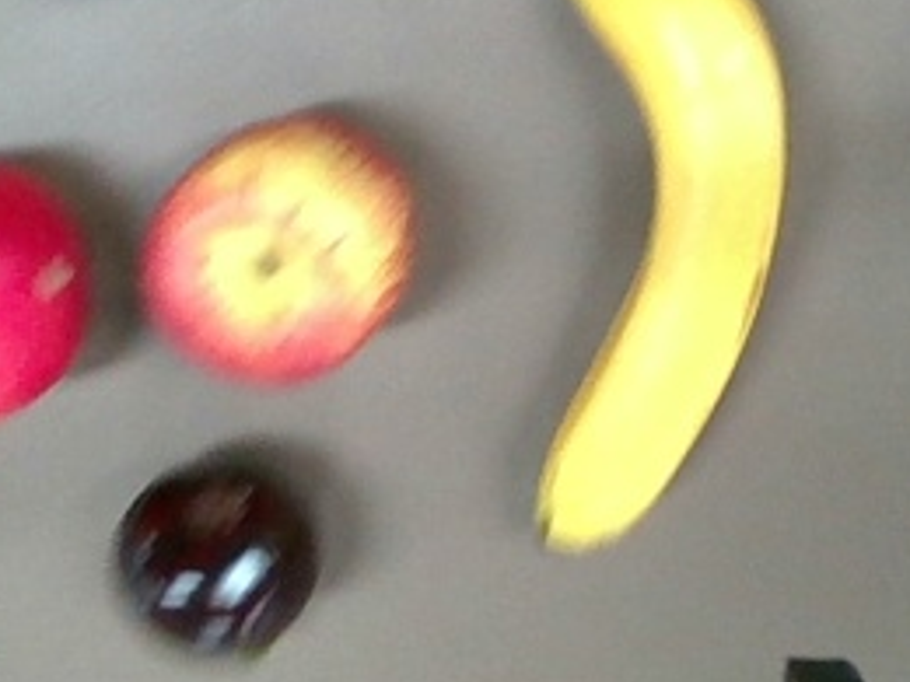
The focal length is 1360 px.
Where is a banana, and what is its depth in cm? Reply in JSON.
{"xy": [670, 8], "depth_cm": 36.2}
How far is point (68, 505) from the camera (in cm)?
44.9
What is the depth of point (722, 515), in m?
0.43
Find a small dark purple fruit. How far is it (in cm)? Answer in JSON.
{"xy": [218, 547], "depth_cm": 39.2}
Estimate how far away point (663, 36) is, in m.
0.36
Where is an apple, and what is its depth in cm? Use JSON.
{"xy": [281, 250], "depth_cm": 35.6}
